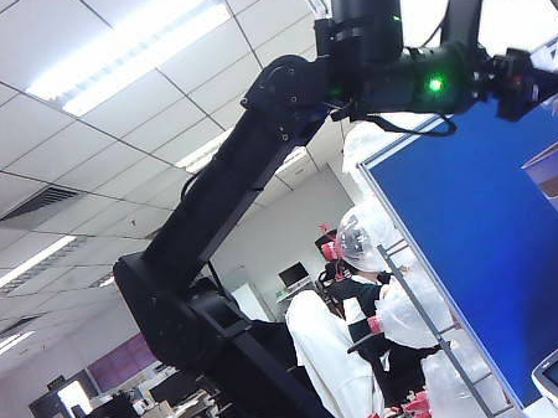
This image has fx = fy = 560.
Estimate depth: pixel (103, 115). [metres] Format: JSON
Answer: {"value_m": 3.38}
Estimate depth: pixel (134, 212). [metres] Format: JSON
Answer: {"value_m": 5.02}
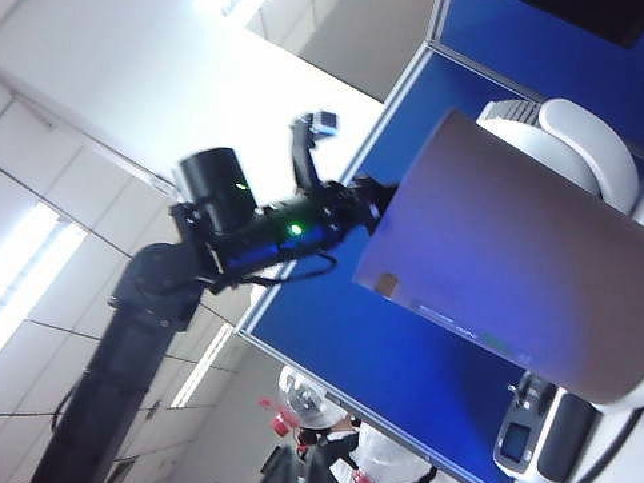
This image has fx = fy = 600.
Estimate depth: pixel (154, 15). [metres] Format: JSON
Answer: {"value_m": 2.20}
Estimate depth: pixel (11, 343). [metres] Format: JSON
Answer: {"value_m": 3.10}
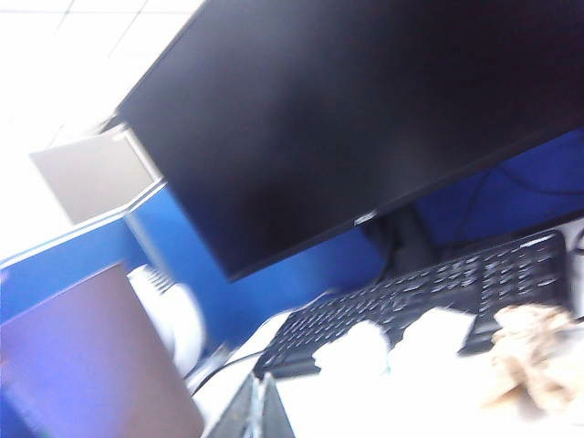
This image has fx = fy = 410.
Estimate depth: pixel (361, 222). [metres] Format: JSON
Answer: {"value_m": 0.55}
Estimate depth: pixel (525, 58). [metres] Format: JSON
Answer: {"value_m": 0.40}
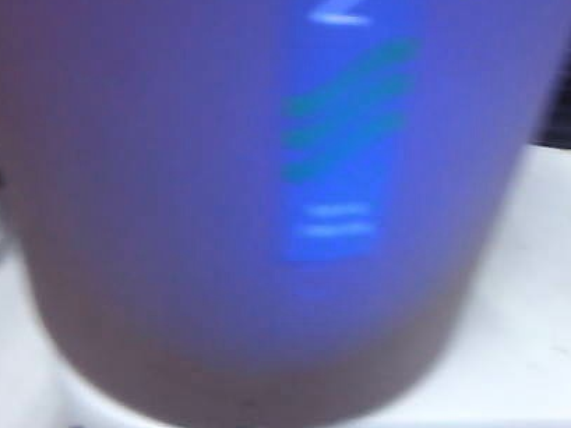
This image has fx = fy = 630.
Estimate depth: pixel (288, 208). [metres] Format: JSON
Answer: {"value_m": 0.13}
Estimate depth: pixel (52, 24). [metres] Format: JSON
Answer: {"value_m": 0.12}
